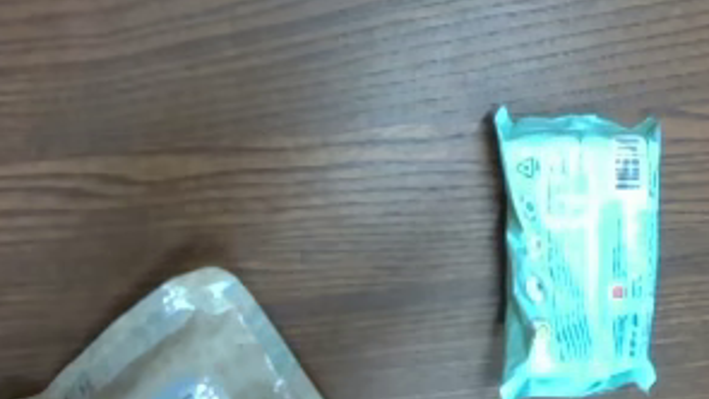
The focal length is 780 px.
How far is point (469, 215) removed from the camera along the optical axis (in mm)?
360

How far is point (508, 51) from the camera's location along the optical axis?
357 mm

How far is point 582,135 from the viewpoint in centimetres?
33.8

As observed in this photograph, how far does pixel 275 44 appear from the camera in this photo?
1.163 ft

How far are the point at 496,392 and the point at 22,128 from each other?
23.7 centimetres

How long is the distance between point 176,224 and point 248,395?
80mm

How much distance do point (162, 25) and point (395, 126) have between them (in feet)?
0.356

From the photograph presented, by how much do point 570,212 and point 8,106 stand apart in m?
0.242

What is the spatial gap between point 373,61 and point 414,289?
0.347 ft

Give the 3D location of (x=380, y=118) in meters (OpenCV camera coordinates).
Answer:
(0.013, -0.037, 0.357)

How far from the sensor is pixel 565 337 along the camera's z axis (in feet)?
1.094

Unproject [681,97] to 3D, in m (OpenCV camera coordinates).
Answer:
(0.159, -0.050, 0.360)

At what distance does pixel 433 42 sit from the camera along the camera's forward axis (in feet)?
1.168

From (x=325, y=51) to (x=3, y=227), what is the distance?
15.3 cm

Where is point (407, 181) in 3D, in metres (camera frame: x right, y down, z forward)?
(0.025, -0.008, 0.359)

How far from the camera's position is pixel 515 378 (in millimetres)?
335

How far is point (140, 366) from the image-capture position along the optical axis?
0.344 meters

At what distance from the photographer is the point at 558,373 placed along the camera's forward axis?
332mm
